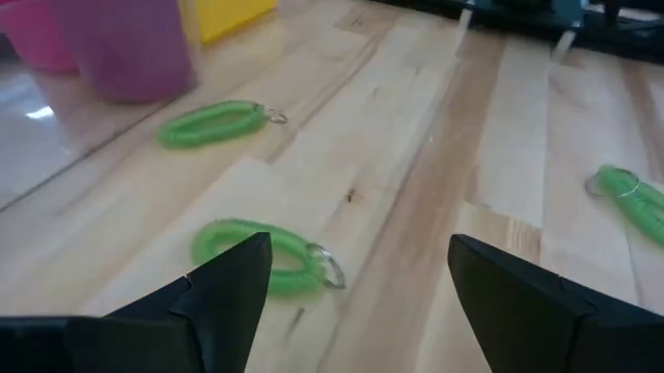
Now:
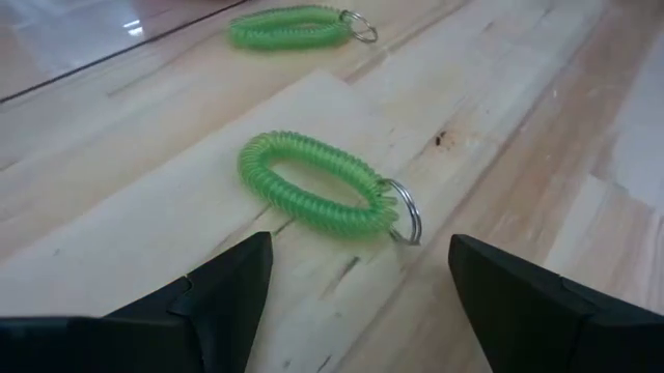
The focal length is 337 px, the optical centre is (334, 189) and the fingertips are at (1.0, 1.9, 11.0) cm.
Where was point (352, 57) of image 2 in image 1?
[269, 139]
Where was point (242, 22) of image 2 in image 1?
[170, 125]
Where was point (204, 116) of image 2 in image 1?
[153, 216]
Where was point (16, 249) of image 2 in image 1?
out of view
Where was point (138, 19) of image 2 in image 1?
[70, 138]
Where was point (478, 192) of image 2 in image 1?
[385, 234]
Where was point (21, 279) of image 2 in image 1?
out of view
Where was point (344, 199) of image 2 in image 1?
[284, 264]
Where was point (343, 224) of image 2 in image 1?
[287, 285]
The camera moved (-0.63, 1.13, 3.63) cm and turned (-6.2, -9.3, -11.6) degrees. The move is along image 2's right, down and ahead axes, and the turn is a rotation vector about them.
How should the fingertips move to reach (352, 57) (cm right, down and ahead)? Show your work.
In image 1: (269, 139)
Lens distortion: small
Without the rotation = (269, 139) rotated by (6.2, 9.3, 11.6) degrees = (338, 95)
Disparity in y = 95 - 57 = 38 px
Pixels from centre = 95 - 189 = -94 px
Depth = (focal length · move down - pixels from centre · move ahead) / disparity = (337 · 1.13 - (-94) · 3.63) / 38 = (380.81 - (-341.22)) / 38 = 722.03 / 38 = 19.0 cm
Right of the camera = (x - centre x) · depth / focal length = (352 - 334) · 19.0 / 337 = 1.0 cm
Down from the camera = (y - centre y) · depth / focal length = (57 - 189) · 19.0 / 337 = -7.4 cm
Offset = (right, down, depth) - fingertips = (1.0, -7.4, 19.0) - (1.0, 1.9, 11.0) = (0.0, -9.3, 8.0) cm
Between the fingers? no
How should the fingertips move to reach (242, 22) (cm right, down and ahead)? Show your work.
In image 1: (170, 125)
Lens distortion: small
Without the rotation = (170, 125) rotated by (6.2, 9.3, 11.6) degrees = (248, 66)
Disparity in y = 66 - 22 = 44 px
Pixels from centre = 66 - 189 = -123 px
Depth = (focal length · move down - pixels from centre · move ahead) / disparity = (337 · 1.13 - (-123) · 3.63) / 44 = (380.81 - (-446.49)) / 44 = 827.3 / 44 = 18.8 cm
Right of the camera = (x - centre x) · depth / focal length = (242 - 334) · 18.8 / 337 = -5.1 cm
Down from the camera = (y - centre y) · depth / focal length = (22 - 189) · 18.8 / 337 = -9.3 cm
Offset = (right, down, depth) - fingertips = (-5.1, -9.3, 18.8) - (1.0, 1.9, 11.0) = (-6.1, -11.2, 7.8) cm
Between the fingers? no
